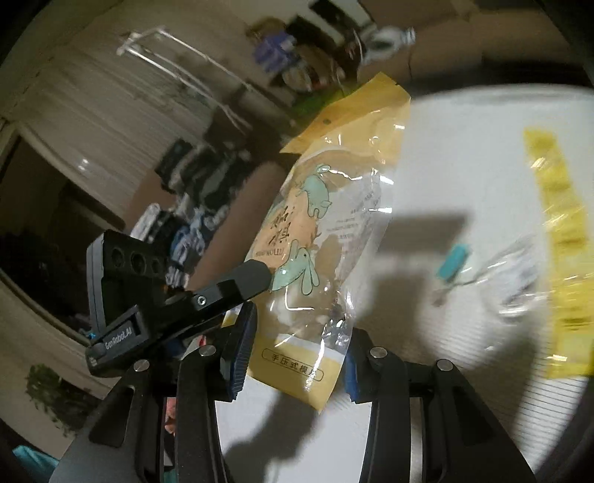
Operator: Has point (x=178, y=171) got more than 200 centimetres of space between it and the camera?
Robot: No.
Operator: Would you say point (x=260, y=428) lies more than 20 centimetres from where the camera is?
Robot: Yes.
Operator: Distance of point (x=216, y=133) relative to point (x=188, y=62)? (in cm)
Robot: Approximately 58.6 centimetres.
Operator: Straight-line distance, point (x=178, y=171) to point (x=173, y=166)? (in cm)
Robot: About 5.8 centimetres, straight-line.
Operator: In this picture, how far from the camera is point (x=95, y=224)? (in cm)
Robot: Maybe 102.6 centimetres.
